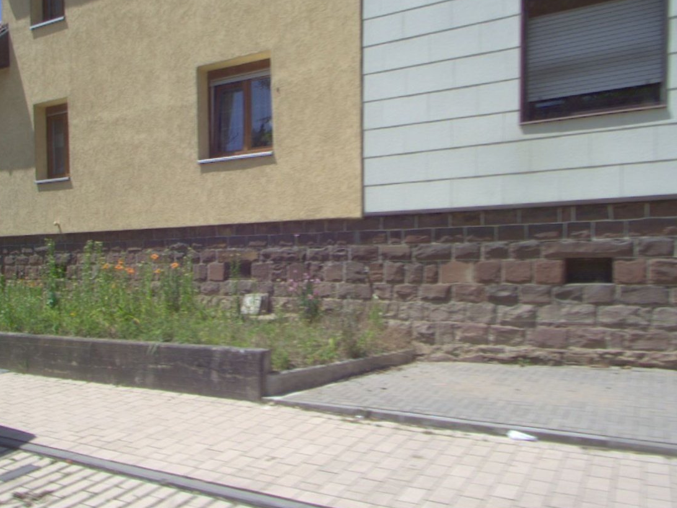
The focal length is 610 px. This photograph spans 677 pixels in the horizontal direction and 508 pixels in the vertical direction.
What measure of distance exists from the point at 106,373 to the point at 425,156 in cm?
471

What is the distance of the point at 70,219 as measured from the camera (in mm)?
10854

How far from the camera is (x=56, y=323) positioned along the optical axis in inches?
310

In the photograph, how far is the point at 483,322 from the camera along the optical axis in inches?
304

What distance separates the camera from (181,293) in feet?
27.2

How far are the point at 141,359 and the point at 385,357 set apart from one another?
2.91 meters

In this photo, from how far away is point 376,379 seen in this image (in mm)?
6735

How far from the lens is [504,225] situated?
302 inches

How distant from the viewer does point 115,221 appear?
10.3 meters

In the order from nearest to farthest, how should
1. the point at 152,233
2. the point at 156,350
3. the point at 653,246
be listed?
the point at 156,350, the point at 653,246, the point at 152,233

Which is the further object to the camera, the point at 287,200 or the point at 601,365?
the point at 287,200

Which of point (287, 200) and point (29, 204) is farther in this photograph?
point (29, 204)

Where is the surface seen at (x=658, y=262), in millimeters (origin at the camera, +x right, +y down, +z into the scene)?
(3356, 103, 6939)

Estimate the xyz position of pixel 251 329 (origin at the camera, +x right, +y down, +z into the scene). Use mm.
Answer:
(-995, 813, 6807)

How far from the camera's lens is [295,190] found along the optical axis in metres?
8.73

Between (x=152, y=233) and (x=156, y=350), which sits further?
(x=152, y=233)

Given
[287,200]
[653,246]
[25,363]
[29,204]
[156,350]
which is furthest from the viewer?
[29,204]

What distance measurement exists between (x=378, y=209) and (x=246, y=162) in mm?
2253

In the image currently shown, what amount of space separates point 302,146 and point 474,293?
306cm

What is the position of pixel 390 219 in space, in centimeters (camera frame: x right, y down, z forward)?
(66, -44, 820)

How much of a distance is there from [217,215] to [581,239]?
508 cm

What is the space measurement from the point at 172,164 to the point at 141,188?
765 millimetres

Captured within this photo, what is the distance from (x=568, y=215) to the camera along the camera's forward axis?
732 cm
